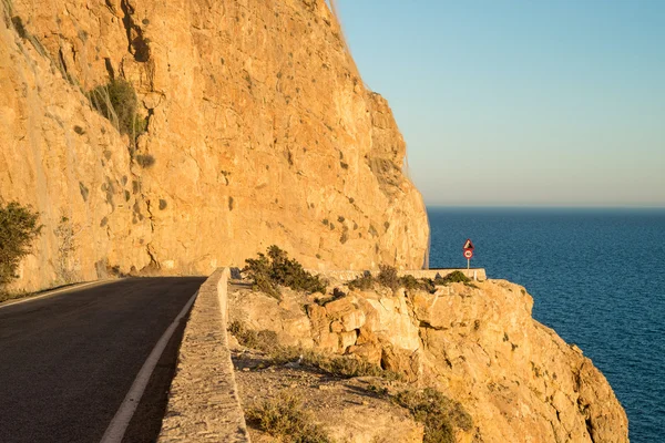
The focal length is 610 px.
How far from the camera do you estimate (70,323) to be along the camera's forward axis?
11602mm

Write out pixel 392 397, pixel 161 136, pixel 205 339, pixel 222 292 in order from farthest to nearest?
pixel 161 136 → pixel 222 292 → pixel 392 397 → pixel 205 339

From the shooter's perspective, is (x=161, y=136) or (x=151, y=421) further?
(x=161, y=136)

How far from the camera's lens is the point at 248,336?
1315 centimetres

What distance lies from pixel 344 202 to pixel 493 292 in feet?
67.1

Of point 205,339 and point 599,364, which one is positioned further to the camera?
point 599,364

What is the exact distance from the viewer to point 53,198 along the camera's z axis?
91.0 feet

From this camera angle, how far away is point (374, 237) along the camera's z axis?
51125 millimetres

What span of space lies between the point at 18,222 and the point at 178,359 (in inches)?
656

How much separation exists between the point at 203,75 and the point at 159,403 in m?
36.4

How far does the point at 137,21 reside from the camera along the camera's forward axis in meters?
37.3

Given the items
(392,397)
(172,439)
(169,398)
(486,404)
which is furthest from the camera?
(486,404)

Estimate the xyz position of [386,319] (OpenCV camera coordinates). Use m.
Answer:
(2.19, 4.00, 24.73)

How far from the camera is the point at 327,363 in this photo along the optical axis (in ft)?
39.6

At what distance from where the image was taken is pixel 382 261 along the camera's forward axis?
52125 millimetres

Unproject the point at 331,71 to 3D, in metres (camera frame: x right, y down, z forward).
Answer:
(-0.05, -12.66, 51.16)

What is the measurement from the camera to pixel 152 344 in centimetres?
975

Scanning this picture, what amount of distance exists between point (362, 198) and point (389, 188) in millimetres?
5593

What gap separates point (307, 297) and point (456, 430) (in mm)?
10639

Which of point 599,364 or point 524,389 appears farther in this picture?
point 599,364

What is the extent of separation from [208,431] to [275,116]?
4232 centimetres

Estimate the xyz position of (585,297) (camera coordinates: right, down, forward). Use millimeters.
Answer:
(27203, 8155, 65188)

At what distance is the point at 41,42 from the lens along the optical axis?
3447 centimetres
